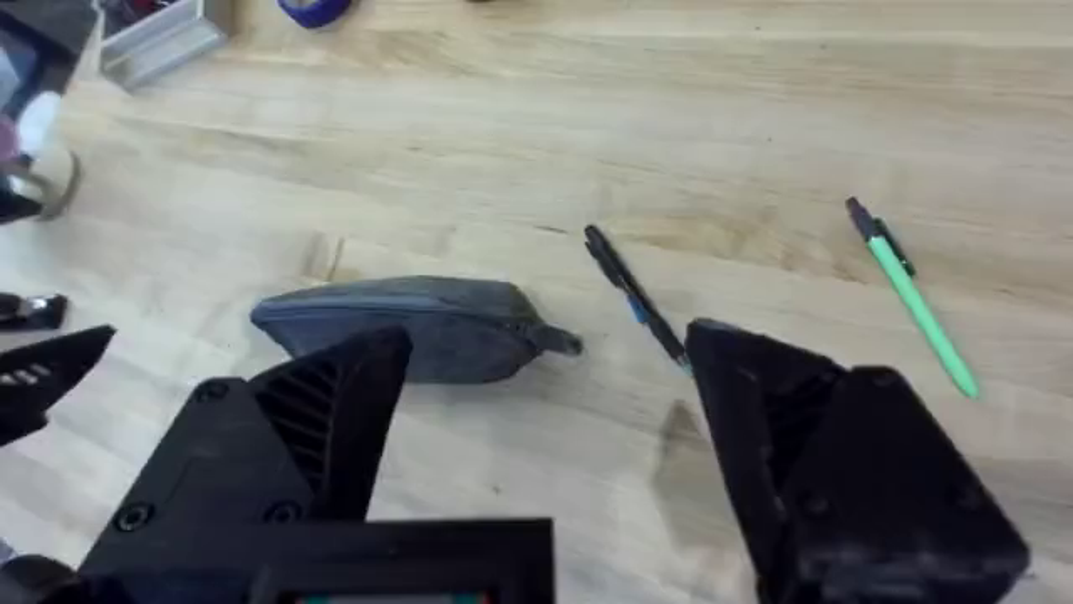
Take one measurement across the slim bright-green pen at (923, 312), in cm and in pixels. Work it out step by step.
Real span ~ 14.5 cm
Edges: (853, 199), (976, 397)
Span in pixels = sqrt((976 - 853)**2 + (397 - 199)**2) = 233 px
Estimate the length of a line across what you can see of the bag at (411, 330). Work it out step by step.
Real span ~ 24.3 cm
Edges: (262, 330), (560, 330)
Span in pixels = 560 - 262 = 298 px
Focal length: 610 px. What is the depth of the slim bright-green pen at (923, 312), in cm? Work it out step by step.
Depth = focal length * real span / span in pixels = 610 * 14.5 / 233 = 38.0 cm
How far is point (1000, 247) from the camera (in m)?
0.386
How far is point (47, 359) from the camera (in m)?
0.347
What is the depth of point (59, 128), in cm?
84.4
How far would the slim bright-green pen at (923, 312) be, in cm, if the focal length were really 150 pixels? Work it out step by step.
Depth = focal length * real span / span in pixels = 150 * 14.5 / 233 = 9.3 cm
